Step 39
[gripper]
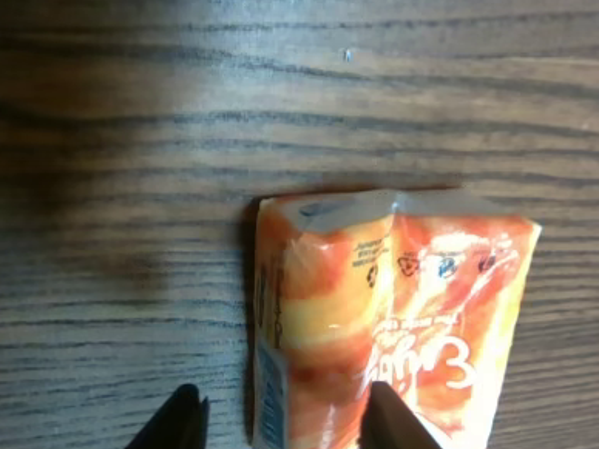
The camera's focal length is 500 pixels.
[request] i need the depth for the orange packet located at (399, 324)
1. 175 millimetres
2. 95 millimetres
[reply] 2
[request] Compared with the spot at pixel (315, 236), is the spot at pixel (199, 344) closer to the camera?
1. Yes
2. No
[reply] 2
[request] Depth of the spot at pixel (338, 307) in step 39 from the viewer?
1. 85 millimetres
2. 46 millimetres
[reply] 1
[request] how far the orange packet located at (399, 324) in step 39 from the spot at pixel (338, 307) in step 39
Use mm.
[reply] 16 millimetres
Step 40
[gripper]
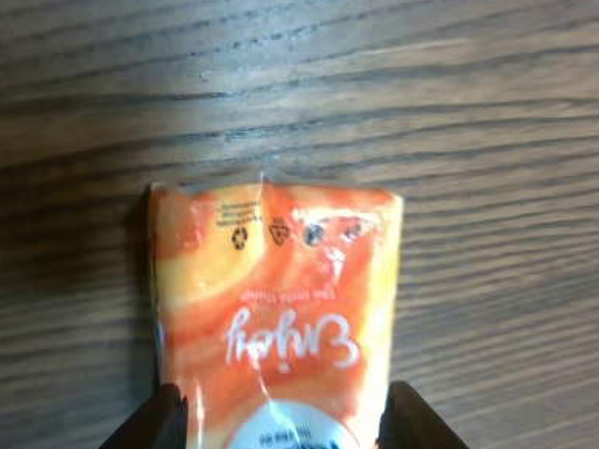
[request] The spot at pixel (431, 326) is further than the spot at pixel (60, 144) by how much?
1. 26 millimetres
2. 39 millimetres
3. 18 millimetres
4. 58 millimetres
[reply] 2
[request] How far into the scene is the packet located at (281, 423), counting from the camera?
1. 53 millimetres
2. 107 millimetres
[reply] 2
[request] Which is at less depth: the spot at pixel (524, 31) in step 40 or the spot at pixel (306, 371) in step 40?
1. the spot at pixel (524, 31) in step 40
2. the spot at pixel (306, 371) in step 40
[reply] 2
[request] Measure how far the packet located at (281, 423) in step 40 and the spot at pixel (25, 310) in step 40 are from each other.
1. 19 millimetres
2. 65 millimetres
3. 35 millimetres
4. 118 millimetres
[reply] 2
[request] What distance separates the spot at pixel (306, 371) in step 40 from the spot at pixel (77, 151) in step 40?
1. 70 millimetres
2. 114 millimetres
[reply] 1
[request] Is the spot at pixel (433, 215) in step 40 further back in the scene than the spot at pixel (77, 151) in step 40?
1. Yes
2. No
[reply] 1
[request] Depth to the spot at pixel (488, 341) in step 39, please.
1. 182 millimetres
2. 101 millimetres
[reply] 2
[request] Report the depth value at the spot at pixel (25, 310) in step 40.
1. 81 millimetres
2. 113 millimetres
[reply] 2
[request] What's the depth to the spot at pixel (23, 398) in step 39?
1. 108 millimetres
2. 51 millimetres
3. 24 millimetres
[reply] 1
